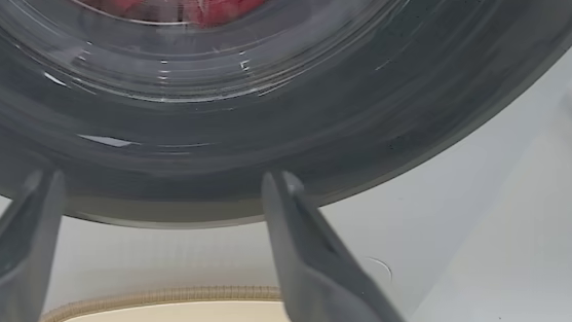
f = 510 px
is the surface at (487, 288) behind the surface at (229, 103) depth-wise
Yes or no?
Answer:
yes
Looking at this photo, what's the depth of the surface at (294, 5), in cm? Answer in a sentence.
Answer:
It's roughly 33.4 cm from the lens.
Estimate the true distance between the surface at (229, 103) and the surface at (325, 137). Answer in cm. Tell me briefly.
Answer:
Roughly 6.1 cm.
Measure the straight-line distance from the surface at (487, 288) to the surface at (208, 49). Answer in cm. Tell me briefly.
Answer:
Straight line: 49.4 cm.
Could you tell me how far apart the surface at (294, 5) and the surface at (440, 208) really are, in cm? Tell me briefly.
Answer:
Around 21.4 cm, point to point.
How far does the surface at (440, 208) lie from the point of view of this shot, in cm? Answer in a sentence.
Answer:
The camera is 45.2 cm from the surface at (440, 208).
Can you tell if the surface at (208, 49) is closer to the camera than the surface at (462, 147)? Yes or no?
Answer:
yes
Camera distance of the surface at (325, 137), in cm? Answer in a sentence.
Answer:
The surface at (325, 137) sits about 31.9 cm away.
